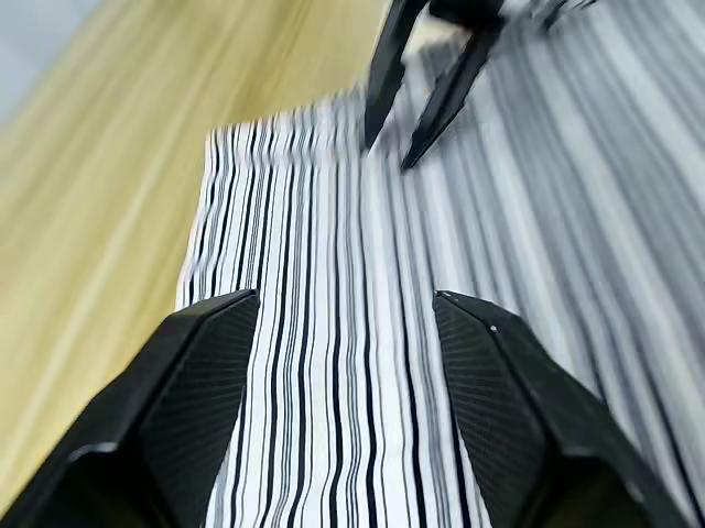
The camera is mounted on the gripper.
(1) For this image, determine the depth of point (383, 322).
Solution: Approx. 16.6 centimetres
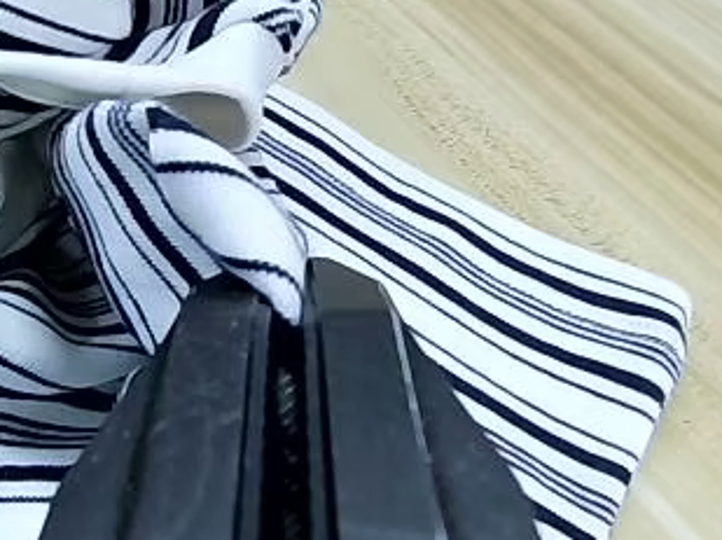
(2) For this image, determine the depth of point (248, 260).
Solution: Approx. 7.9 centimetres
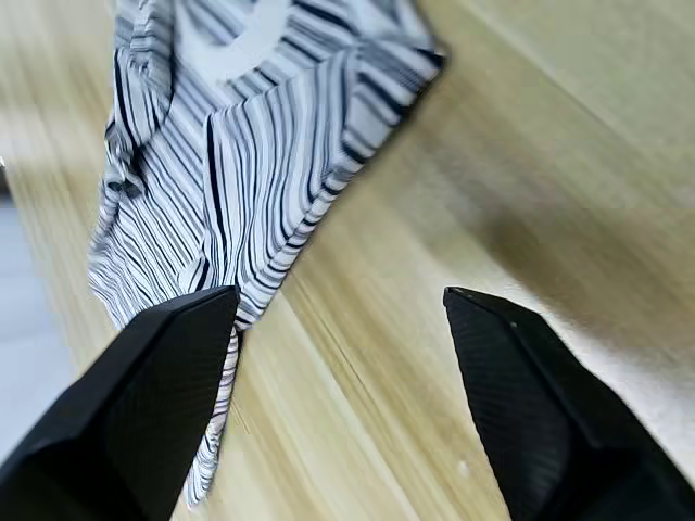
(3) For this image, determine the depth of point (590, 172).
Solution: Approx. 8.3 centimetres
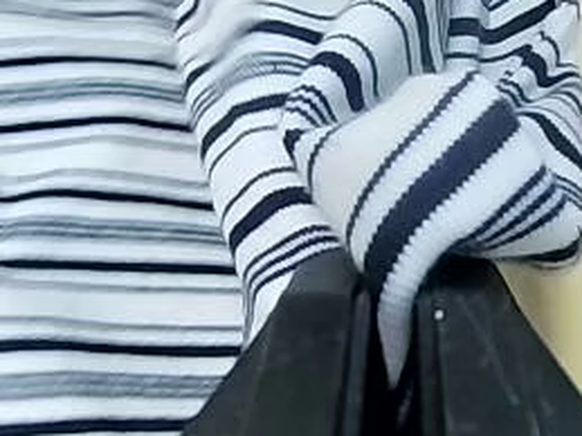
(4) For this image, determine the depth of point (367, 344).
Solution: Approx. 6.8 centimetres
